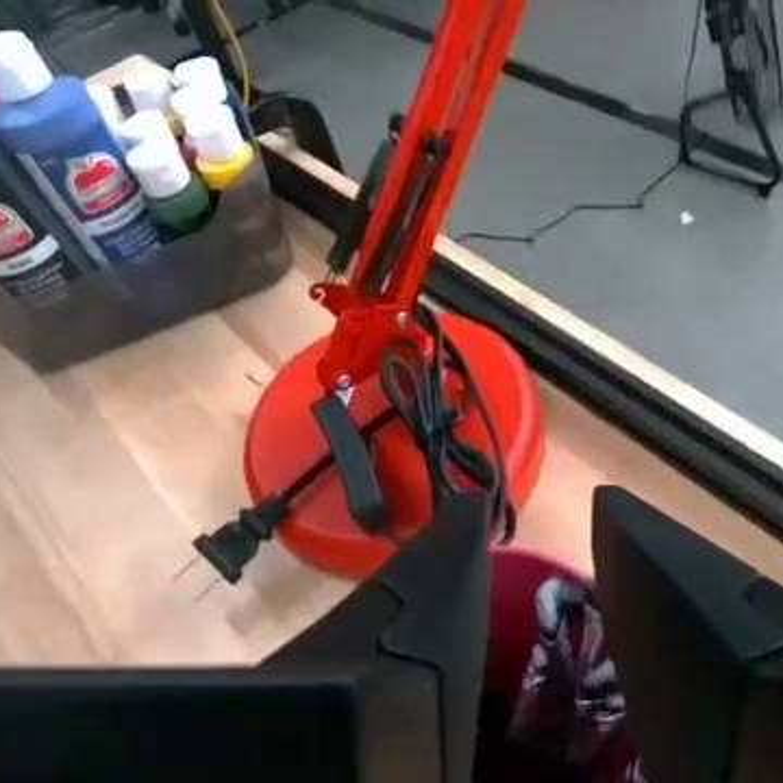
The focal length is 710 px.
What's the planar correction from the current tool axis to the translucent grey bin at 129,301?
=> 22.3 cm to the left, 4.1 cm down
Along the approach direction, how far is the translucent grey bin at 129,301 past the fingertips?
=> roughly 31.5 cm
